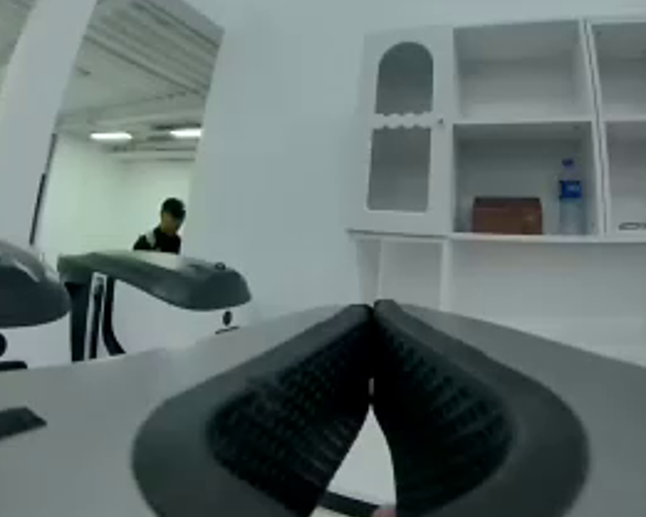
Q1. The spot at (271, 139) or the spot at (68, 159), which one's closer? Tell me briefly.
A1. The spot at (271, 139) sits closer.

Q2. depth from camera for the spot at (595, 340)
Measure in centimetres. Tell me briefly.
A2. Estimated at 106 cm.

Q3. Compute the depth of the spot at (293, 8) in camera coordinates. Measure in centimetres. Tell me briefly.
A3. 169 cm or so.

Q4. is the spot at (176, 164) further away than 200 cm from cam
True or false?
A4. true

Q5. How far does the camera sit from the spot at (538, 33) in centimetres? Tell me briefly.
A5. Somewhere near 89 cm.

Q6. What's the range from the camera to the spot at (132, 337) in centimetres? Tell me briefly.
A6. Somewhere near 123 cm.

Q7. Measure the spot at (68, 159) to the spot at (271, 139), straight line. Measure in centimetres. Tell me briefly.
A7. Approximately 615 cm.

